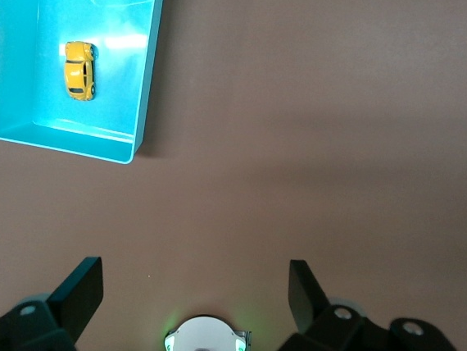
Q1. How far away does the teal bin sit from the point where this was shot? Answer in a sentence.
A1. The depth of the teal bin is 57.4 cm.

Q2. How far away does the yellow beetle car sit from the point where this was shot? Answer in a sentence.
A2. The depth of the yellow beetle car is 56.6 cm.

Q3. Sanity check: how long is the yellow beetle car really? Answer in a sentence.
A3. Judging from the image, the yellow beetle car is about 10.4 cm long.

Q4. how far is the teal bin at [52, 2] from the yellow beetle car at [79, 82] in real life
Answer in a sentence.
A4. The real-world distance between the yellow beetle car at [79, 82] and the teal bin at [52, 2] is approximately 15.9 cm.

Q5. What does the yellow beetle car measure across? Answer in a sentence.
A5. A gripper closing on the yellow beetle car needs an opening of about 4.7 cm.

